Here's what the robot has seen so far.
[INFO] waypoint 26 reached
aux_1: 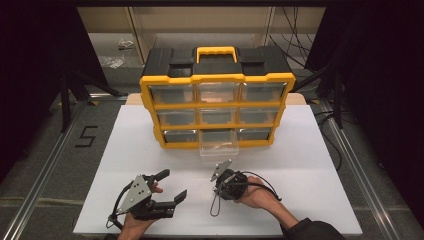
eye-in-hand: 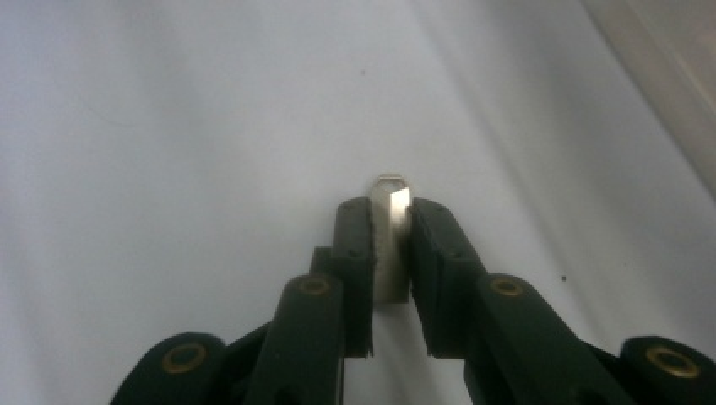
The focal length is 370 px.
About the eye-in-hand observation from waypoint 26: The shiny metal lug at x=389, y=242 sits 0.099 m from the camera.
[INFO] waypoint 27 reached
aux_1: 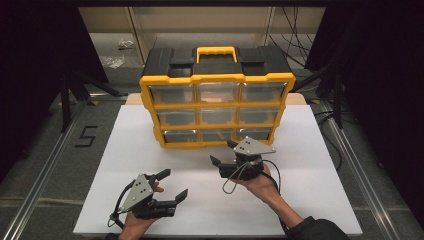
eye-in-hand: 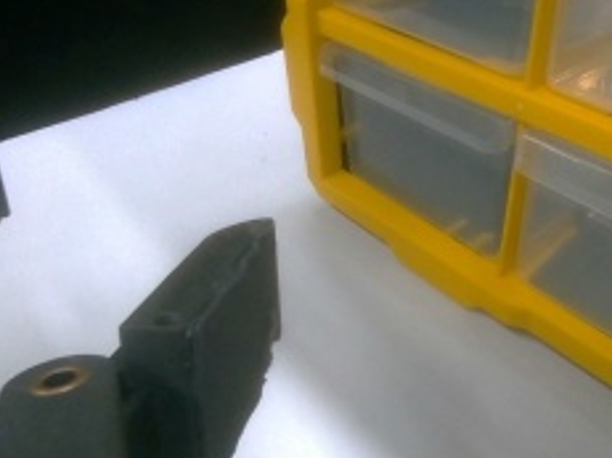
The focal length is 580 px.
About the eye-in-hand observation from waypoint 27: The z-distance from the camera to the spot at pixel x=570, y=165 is 0.192 m.
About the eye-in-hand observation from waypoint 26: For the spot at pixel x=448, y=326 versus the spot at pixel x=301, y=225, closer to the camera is the spot at pixel x=448, y=326.
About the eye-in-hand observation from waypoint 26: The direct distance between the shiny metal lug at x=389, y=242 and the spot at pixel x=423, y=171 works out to 0.031 m.
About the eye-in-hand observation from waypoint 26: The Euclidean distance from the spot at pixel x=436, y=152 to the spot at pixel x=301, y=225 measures 0.049 m.
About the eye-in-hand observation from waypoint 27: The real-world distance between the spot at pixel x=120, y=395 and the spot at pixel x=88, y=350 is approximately 0.235 m.
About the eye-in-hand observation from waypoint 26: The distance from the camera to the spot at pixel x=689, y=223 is 0.119 m.
